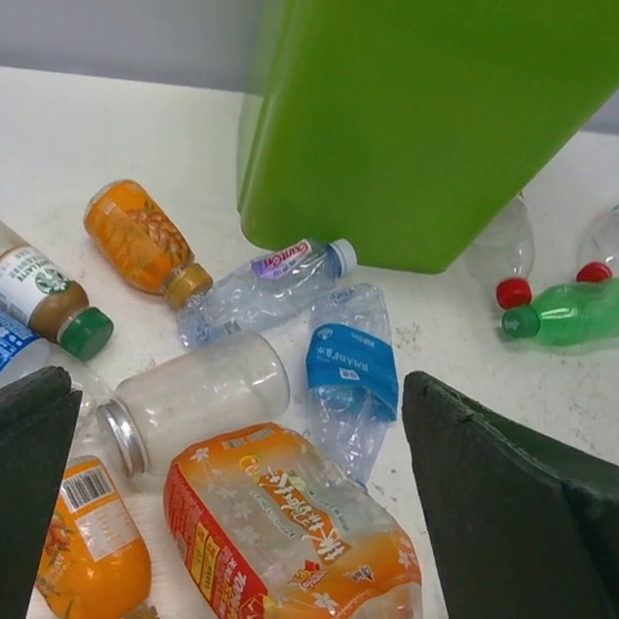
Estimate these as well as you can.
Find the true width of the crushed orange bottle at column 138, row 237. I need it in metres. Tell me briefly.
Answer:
Roughly 0.063 meters.
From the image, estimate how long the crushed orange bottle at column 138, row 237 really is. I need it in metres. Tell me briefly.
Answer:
It measures roughly 0.114 meters.
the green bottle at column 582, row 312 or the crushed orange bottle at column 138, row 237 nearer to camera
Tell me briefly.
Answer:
Looks like the crushed orange bottle.
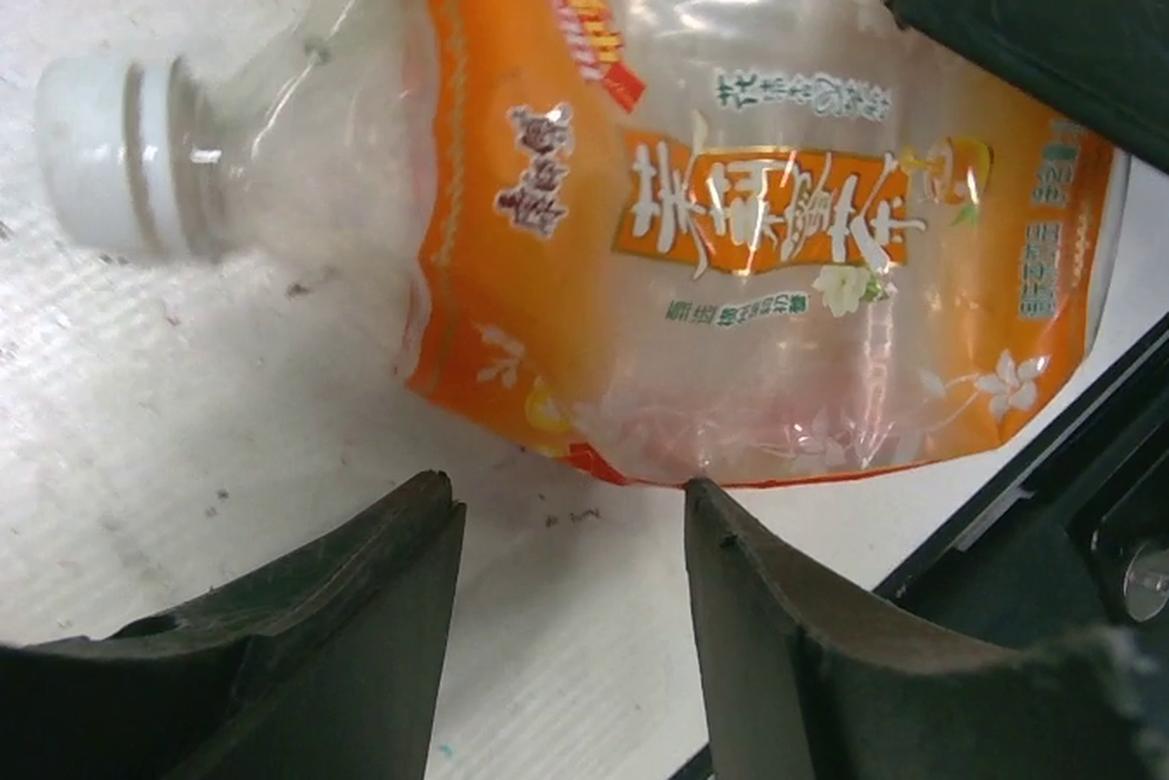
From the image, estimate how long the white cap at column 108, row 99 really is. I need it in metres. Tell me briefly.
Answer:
It measures roughly 0.034 meters.
